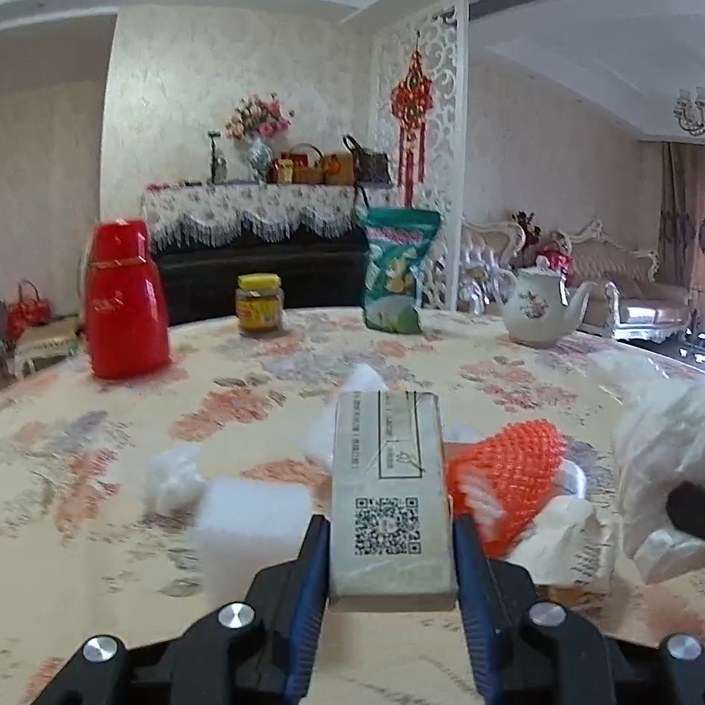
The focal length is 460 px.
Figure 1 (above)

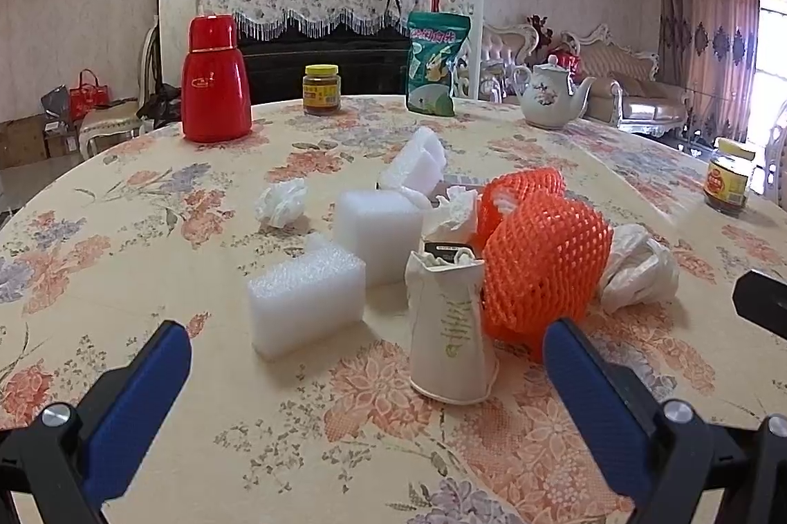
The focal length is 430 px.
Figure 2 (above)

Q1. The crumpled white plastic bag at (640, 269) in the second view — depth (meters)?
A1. Seen from the camera, the crumpled white plastic bag at (640, 269) in the second view lies at a depth of 0.297 m.

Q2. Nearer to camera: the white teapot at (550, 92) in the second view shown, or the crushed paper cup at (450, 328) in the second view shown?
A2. Looking at the white teapot at (550, 92) in the second view shown and the crushed paper cup at (450, 328) in the second view shown, the camera sits closer to the crushed paper cup.

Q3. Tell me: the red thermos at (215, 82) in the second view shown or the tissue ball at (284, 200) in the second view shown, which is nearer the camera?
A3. Comparing how far the red thermos at (215, 82) in the second view shown and the tissue ball at (284, 200) in the second view shown are from the camera, the nearer is the tissue ball.

